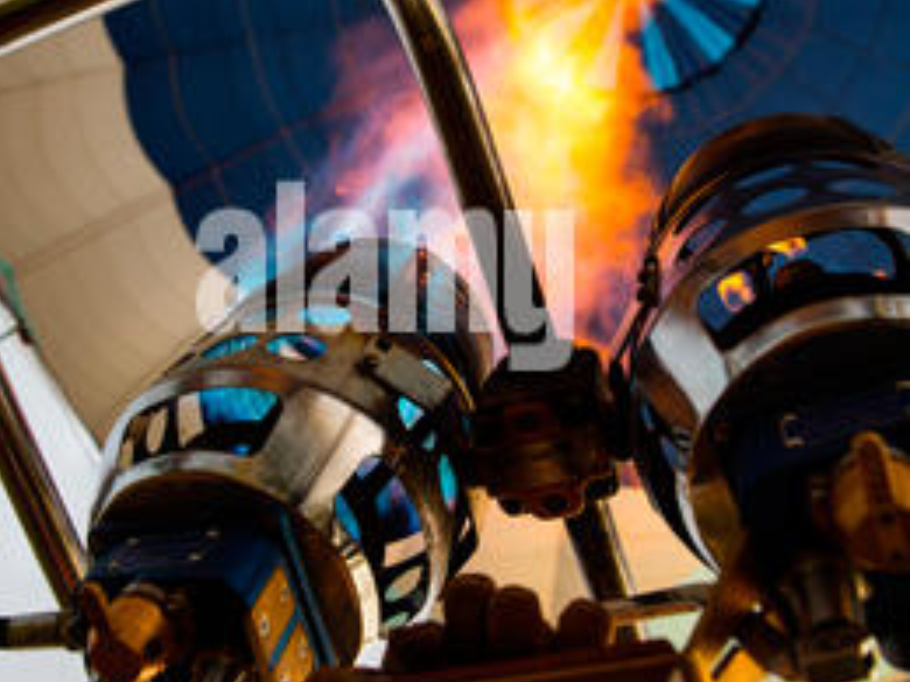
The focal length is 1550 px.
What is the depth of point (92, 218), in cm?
195.2
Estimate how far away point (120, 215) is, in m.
1.973
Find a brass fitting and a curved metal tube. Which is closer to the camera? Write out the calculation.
Brass fitting: pixel (134, 631), depth ≈ 89.4 cm
Curved metal tube: pixel (40, 491), depth ≈ 135.4 cm
Comparison: 89.4 < 135.4
Closer: brass fitting
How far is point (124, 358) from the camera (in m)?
1.877
